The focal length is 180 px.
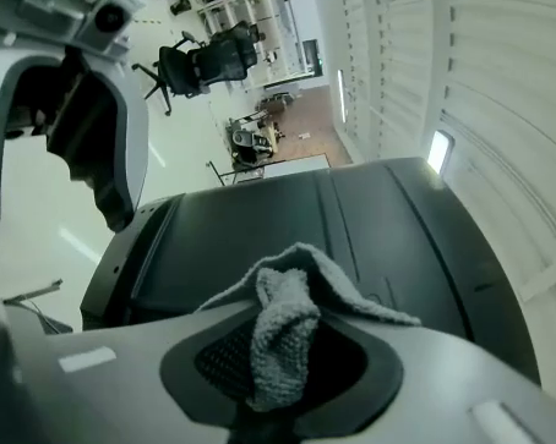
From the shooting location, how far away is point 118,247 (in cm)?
30.9

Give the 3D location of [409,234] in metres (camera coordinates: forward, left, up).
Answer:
(0.223, -0.182, -0.020)

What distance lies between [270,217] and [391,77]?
316.3 cm

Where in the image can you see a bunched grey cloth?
(284,335)

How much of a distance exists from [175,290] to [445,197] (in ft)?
1.533

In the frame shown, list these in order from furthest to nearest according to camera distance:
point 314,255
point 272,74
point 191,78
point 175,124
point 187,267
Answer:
1. point 272,74
2. point 175,124
3. point 191,78
4. point 187,267
5. point 314,255

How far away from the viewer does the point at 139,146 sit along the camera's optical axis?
0.090 meters

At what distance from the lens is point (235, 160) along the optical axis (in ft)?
11.909

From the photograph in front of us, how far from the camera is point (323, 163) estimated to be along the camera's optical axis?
227.0cm

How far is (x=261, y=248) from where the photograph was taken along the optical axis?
266 mm

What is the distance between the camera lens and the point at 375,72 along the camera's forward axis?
2248 millimetres

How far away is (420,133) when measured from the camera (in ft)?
5.214

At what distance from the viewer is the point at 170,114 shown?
1848 millimetres

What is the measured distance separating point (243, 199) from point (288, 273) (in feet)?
0.861

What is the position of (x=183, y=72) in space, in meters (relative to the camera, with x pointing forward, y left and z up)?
(1.462, 1.007, 1.520)

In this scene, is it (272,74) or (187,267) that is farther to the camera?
(272,74)

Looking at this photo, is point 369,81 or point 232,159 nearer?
point 369,81

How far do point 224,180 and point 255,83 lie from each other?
257.0 centimetres
